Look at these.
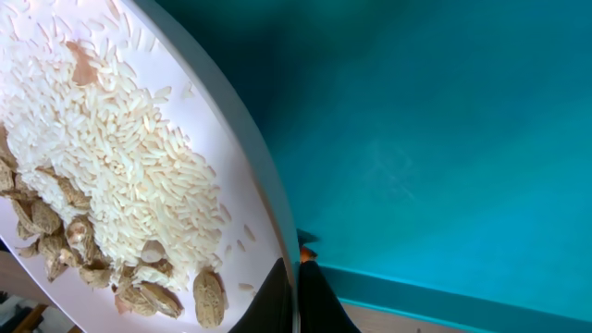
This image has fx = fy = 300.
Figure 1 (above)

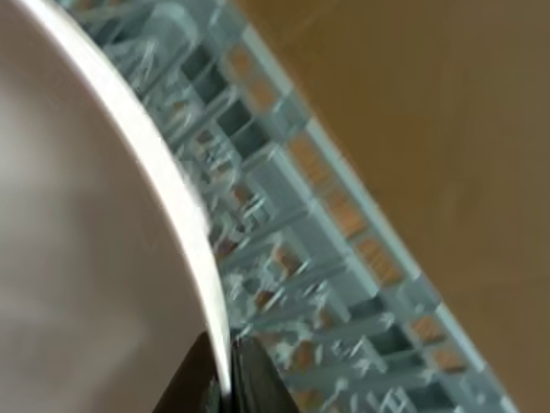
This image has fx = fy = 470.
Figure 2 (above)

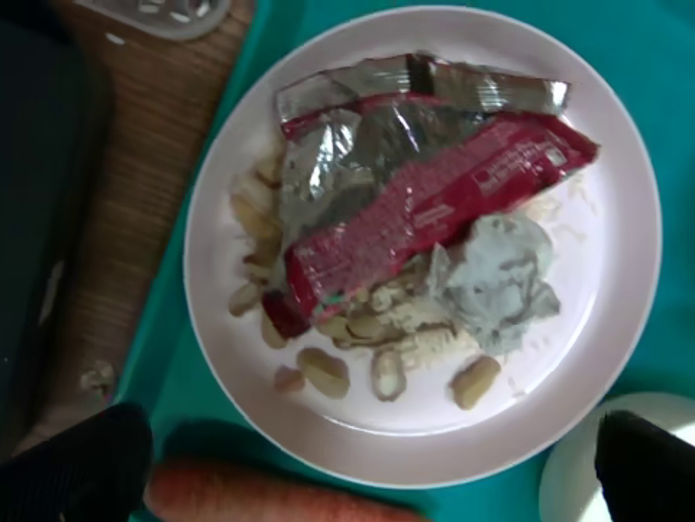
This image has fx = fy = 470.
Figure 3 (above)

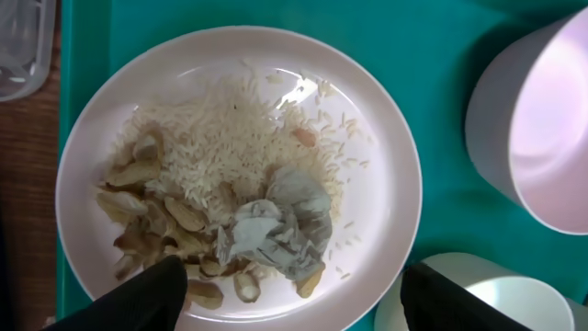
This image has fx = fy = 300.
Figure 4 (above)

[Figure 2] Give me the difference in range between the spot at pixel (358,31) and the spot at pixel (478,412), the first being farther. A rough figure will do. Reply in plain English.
Roughly 12 centimetres.
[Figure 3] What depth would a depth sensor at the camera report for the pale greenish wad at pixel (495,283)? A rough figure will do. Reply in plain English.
Roughly 14 centimetres.
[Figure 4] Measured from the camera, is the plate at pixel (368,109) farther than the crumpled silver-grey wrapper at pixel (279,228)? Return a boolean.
True
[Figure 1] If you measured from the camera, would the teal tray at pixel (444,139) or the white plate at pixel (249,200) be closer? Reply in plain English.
Pretty sure it's the white plate.
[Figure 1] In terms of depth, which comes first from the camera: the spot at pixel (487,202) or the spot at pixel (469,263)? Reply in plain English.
The spot at pixel (487,202) is the nearer one.
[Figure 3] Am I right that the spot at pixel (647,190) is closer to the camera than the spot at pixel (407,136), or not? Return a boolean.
False
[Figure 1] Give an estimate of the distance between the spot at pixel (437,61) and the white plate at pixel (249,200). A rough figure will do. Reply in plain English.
That's roughly 10 centimetres.
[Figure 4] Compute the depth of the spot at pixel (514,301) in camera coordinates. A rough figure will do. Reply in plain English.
Roughly 19 centimetres.
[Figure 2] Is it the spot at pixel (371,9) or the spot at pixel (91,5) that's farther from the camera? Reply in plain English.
I'd go with the spot at pixel (371,9).
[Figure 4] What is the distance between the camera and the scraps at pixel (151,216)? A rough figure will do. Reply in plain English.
Estimated at 15 centimetres.
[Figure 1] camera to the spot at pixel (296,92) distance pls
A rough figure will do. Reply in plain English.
The spot at pixel (296,92) sits about 15 centimetres away.
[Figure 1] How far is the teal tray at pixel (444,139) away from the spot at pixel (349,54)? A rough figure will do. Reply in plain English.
Roughly 6 centimetres in a straight line.
